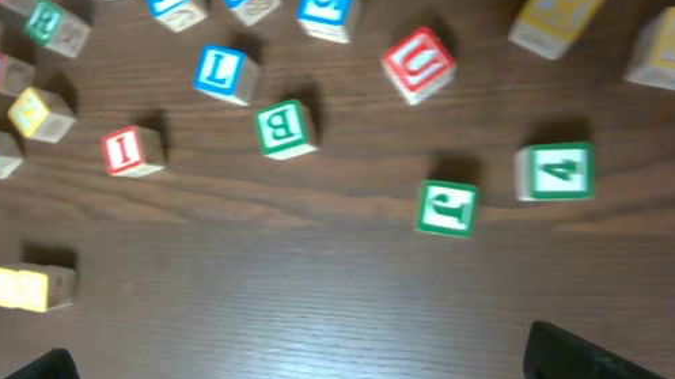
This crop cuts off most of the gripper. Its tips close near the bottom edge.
What's the image-vertical offset of the blue-lettered cube seen at (327,12) from the gripper's line in the wrist camera? (in cm) Positive means down.
=> -7.1
Say how far the tool tip is from the yellow-topped cube seen at (560,8). (in cm)
=> 24.7
Say whether the green-lettered cube seen at (448,199) is less than 30 cm from the pincer tips. (Y/N)
=> Y.
How much left-right adjustment before the fingers are lined up with the blue-lettered cube seen at (327,12)? (in cm) Use signs: + is right.
=> 2.4
If the end effector travels 9 cm straight along where it's pointed, does it stop short of the blue-lettered cube seen at (327,12)? (Y/N)
=> Y.
